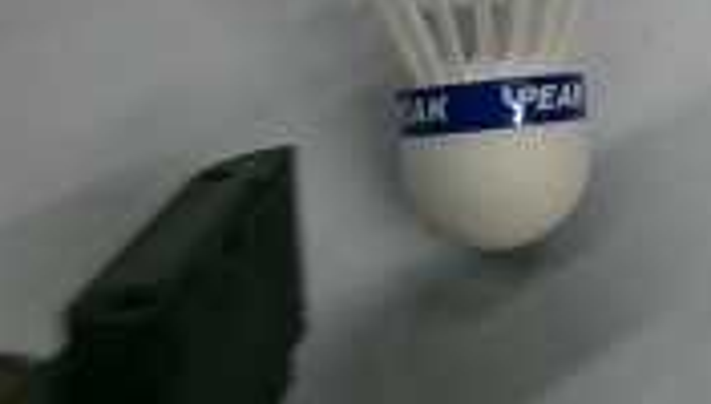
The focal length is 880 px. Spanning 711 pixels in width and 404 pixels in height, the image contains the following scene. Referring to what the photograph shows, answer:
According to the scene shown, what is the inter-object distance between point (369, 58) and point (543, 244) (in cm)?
3.8

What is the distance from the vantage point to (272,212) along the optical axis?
0.298ft

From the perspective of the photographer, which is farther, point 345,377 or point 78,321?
point 345,377

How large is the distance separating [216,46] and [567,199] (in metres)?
0.056

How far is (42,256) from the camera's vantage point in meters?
0.128

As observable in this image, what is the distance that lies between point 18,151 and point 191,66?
2.6 centimetres

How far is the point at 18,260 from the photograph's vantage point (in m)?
0.128

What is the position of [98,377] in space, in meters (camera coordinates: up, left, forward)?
(-0.013, 0.019, 0.071)

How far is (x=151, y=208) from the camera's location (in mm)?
129

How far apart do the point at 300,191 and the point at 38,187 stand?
0.036 meters

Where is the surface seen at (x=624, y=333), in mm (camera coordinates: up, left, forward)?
(-20, -40, 127)

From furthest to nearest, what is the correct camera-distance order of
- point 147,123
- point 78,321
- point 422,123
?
1. point 147,123
2. point 422,123
3. point 78,321

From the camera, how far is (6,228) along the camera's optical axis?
0.128m

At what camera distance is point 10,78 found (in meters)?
0.132

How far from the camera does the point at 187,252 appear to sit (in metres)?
0.079

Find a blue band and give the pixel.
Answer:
(494,107)

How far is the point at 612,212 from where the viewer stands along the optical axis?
0.129m

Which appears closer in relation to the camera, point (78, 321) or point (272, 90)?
point (78, 321)
